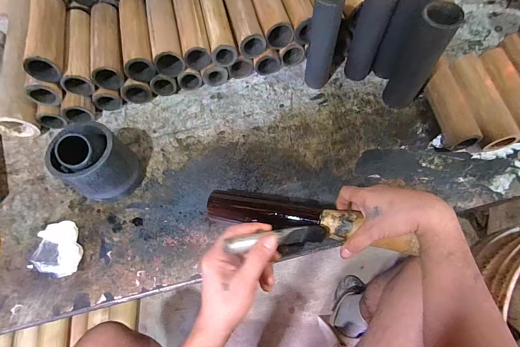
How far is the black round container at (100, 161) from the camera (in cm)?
45.3
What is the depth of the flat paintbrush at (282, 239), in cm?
33.7
